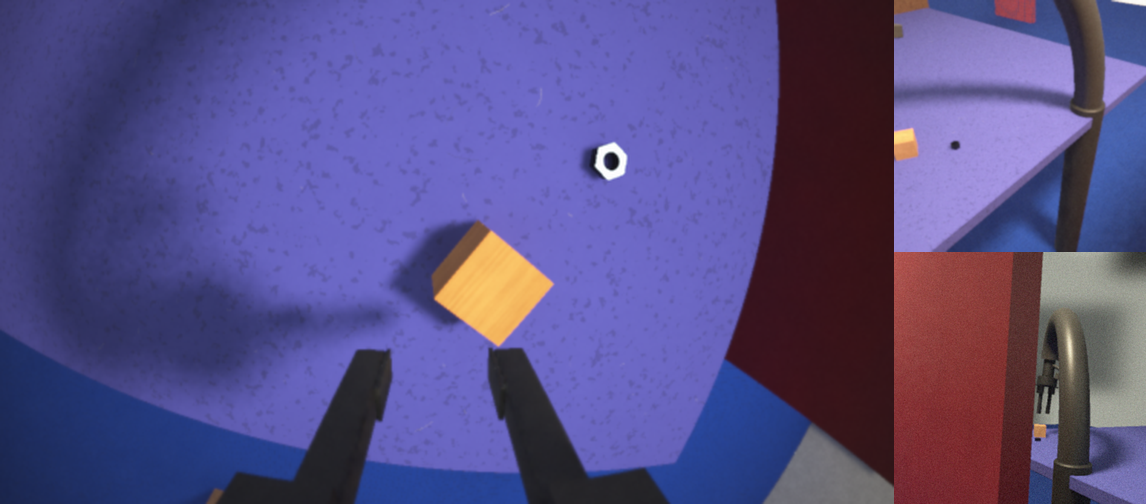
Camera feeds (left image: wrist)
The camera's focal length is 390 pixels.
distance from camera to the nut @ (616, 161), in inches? 8.6 inches
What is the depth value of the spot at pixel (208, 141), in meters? 0.202 meters
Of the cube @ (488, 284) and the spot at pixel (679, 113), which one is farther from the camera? the spot at pixel (679, 113)
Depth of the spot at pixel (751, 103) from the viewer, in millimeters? 219 millimeters
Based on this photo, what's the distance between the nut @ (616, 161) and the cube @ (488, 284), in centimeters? 11.3 centimeters
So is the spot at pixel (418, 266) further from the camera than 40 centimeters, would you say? no
